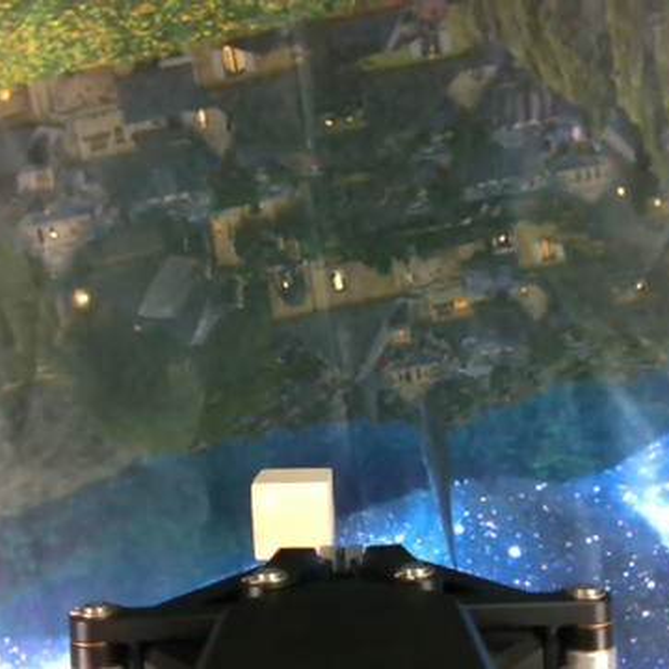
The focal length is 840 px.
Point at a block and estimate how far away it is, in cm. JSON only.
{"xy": [292, 502], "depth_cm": 32.3}
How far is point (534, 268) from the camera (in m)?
0.34
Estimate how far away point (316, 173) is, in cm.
34.2
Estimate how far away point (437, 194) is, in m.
0.34
